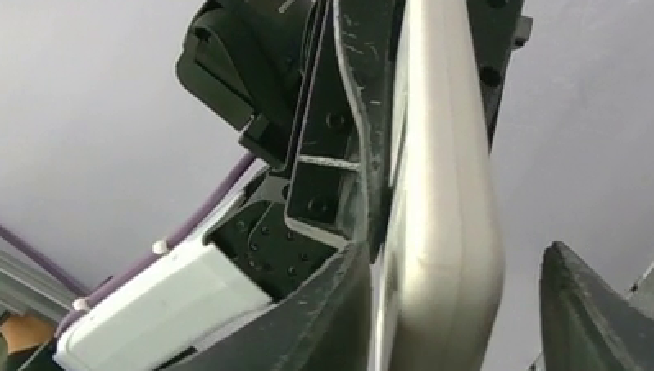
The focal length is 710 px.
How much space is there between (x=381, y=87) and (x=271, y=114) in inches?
5.33

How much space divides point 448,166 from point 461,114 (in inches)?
0.67

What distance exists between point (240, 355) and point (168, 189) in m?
0.726

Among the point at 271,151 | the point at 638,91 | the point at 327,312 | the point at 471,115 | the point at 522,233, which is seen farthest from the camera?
the point at 522,233

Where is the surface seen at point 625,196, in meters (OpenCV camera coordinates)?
(0.322, 0.012, 0.724)

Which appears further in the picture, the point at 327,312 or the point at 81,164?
the point at 81,164

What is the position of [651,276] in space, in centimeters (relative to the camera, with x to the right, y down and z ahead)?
(31.5, 8.9, 64.6)

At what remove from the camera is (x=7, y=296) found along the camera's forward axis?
82.5 centimetres

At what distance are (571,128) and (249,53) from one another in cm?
47.6

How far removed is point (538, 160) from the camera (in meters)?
0.730

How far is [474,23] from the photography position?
23.6 cm

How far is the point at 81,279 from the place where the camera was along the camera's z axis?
84.0 centimetres

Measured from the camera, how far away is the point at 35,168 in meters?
0.815

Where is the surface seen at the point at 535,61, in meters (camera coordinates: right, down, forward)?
(0.215, -0.128, 0.706)

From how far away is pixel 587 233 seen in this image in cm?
74.1

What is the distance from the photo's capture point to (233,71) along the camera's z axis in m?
0.344

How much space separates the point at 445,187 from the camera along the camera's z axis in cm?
12.3

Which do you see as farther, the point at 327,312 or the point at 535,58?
the point at 535,58

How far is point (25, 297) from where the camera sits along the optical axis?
0.823 m

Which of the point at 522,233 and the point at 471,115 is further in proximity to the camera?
the point at 522,233

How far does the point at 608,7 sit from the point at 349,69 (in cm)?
55.7

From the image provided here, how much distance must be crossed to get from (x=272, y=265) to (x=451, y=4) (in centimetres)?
23.3

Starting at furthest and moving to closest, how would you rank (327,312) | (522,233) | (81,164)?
(81,164) > (522,233) > (327,312)
